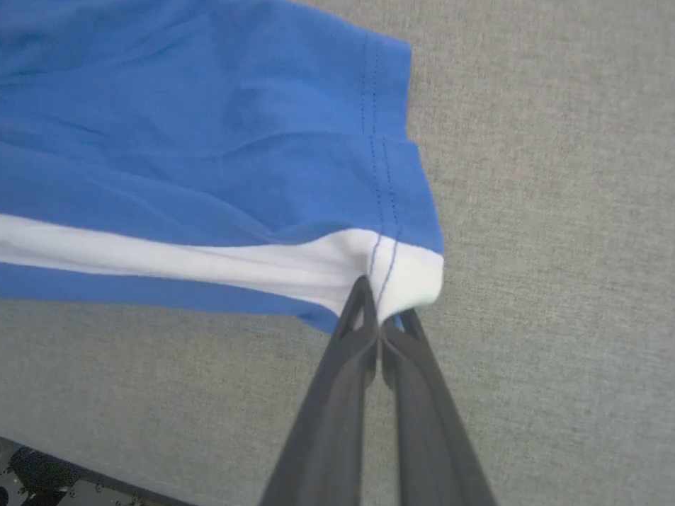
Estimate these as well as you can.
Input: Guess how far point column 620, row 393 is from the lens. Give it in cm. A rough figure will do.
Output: 12 cm.
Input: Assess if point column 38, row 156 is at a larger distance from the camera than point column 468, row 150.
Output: Yes.
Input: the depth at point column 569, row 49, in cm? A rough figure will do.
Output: 14 cm.
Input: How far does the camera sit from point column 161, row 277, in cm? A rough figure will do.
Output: 16 cm.
